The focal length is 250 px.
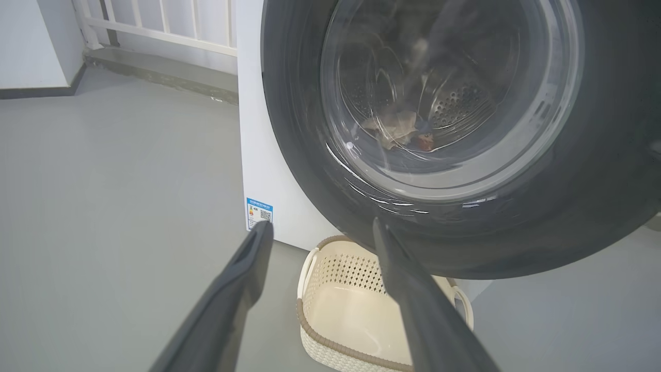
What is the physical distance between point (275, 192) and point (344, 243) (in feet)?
0.590

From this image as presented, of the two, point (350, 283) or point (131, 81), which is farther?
point (131, 81)

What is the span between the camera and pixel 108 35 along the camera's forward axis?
129.8cm

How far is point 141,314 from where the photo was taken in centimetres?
44.8

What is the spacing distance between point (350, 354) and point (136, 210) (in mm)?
628

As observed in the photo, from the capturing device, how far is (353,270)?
55.8 centimetres

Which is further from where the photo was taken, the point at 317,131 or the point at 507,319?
the point at 507,319

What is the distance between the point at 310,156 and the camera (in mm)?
441

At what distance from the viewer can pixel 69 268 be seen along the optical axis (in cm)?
48.5

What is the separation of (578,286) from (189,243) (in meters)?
1.077

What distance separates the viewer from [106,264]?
513 mm

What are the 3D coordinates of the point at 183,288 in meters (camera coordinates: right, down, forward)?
(-0.301, 0.222, 0.508)

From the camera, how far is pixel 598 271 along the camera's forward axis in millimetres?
766

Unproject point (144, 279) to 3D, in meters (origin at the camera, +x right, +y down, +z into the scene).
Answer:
(-0.382, 0.204, 0.505)

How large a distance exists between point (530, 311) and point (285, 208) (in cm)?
66.0

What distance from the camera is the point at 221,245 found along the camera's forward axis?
61.0 cm

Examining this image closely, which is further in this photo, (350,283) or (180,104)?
(180,104)

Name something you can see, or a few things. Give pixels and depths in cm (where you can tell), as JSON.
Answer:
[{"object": "perforated steel drum", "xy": [460, 106]}, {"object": "white railing", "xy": [181, 39], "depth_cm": 119.0}, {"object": "clothes", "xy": [398, 132]}]
